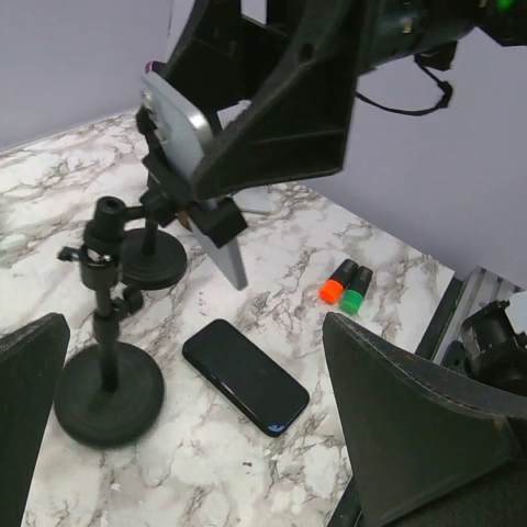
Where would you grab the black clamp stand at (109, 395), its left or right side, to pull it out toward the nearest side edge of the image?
Left.
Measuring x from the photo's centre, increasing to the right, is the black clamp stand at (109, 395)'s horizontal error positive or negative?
Negative.
